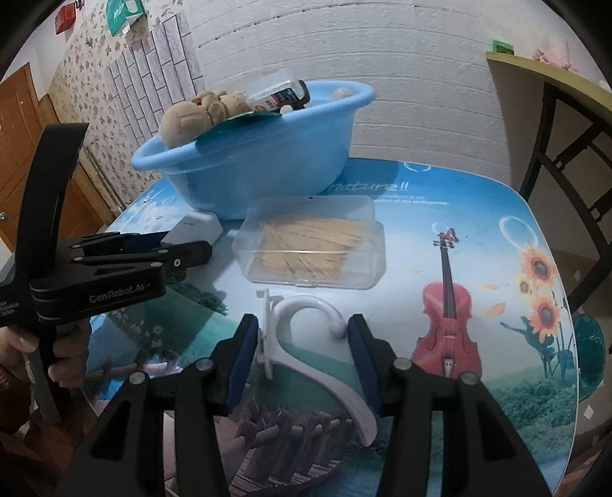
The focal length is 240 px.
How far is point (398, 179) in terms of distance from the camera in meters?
0.23

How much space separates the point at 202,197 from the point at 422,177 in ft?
0.73

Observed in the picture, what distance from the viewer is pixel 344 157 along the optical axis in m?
0.20

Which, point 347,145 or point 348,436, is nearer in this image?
point 348,436

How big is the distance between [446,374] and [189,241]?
0.654 ft

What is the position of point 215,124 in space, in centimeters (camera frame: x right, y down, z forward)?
(-7.9, -12.0, 17.4)

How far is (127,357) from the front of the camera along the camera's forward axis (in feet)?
0.43

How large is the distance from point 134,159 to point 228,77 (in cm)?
67.9

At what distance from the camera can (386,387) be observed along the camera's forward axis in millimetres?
68

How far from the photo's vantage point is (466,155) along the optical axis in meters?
0.55

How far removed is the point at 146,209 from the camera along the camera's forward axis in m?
0.30

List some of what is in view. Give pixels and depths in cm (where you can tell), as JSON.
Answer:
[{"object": "table", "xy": [497, 275], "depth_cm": 12.9}, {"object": "white hanger", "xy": [279, 351]}, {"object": "blue basin", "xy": [268, 168], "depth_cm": 15.6}]

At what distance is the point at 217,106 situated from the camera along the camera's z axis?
0.546 ft

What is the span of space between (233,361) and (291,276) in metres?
0.08

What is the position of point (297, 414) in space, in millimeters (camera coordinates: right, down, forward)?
(-3, 79, 100)

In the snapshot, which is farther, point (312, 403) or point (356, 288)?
point (356, 288)

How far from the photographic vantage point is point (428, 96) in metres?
0.47
